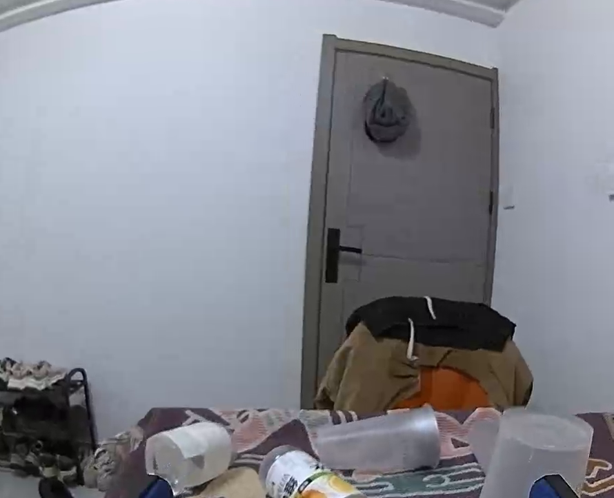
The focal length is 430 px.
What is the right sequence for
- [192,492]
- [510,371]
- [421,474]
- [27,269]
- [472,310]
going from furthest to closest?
[27,269]
[472,310]
[510,371]
[421,474]
[192,492]

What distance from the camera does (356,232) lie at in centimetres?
186.2

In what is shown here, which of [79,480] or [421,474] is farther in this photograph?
[79,480]

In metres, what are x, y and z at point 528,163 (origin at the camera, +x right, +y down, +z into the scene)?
(0.928, -0.416, 1.639)

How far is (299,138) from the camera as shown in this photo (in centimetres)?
184.9

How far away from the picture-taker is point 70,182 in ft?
5.751

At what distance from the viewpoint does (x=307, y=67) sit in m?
1.857

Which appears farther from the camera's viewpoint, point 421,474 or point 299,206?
point 299,206

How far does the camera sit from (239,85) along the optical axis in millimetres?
1829

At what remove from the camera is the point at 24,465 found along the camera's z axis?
149.5 centimetres

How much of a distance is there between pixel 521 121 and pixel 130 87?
1.769m

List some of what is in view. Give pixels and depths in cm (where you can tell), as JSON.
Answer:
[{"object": "white roll", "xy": [189, 454], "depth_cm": 40.0}, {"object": "clear cup", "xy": [380, 441]}, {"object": "clothes-draped chair", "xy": [430, 357], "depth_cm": 116.9}, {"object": "yellow-labelled can", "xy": [321, 497], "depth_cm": 32.7}]

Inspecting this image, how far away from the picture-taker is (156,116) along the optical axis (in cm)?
179.3

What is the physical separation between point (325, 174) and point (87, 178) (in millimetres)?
1083

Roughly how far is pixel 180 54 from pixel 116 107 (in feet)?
1.231

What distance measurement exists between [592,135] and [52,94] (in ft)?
7.577

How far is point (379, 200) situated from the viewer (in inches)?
73.78

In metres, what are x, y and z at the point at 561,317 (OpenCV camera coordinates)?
(0.921, 0.207, 1.331)
